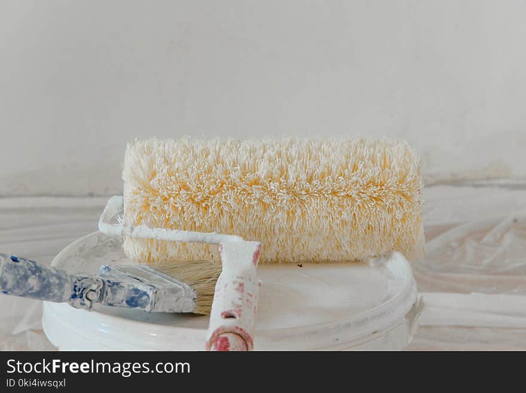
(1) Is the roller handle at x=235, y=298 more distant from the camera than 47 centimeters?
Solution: Yep
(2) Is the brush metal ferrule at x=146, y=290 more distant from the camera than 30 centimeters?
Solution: Yep
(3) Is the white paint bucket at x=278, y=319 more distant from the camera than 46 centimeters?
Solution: Yep
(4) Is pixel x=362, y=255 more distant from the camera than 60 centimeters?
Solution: Yep
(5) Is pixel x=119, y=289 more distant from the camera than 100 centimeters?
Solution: Nope
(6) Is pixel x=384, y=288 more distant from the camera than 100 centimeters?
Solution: Nope
